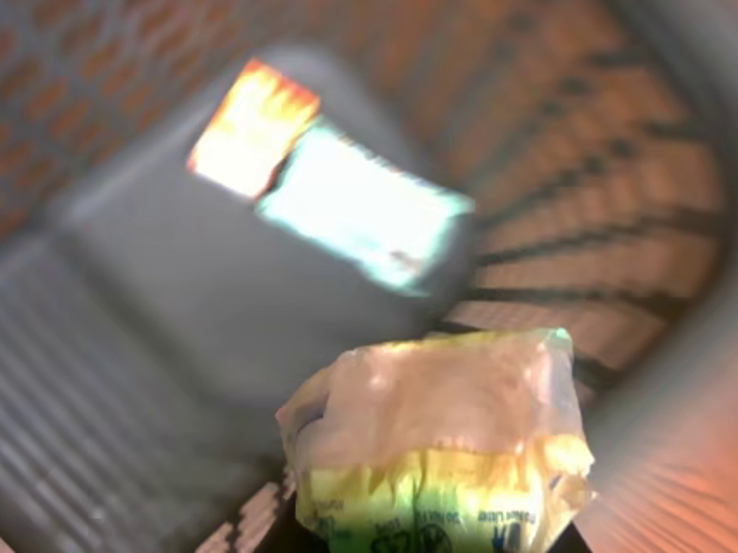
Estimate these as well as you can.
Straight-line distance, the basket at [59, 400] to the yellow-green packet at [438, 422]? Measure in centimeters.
38.4 cm.
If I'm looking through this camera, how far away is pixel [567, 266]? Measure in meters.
0.272 m.
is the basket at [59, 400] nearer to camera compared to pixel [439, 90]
No.
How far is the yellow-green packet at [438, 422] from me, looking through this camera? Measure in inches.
2.6 in.
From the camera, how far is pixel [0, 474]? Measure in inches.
14.8 in.
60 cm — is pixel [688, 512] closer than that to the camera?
Yes.
